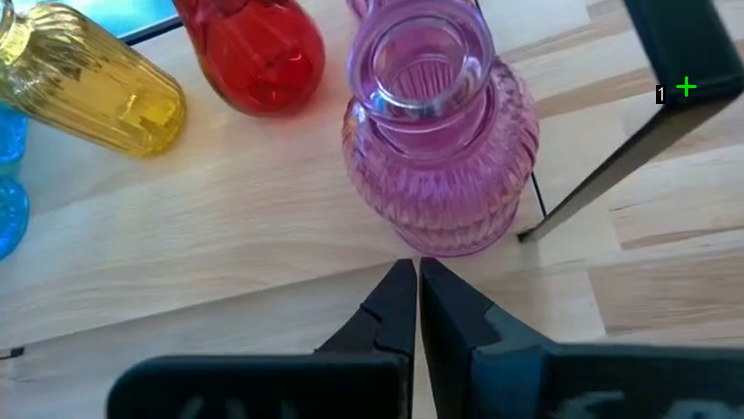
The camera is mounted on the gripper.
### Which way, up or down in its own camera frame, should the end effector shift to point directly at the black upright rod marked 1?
up

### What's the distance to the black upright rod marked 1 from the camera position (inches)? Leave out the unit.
2.3

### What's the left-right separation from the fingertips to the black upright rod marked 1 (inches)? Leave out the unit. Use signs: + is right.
1.5

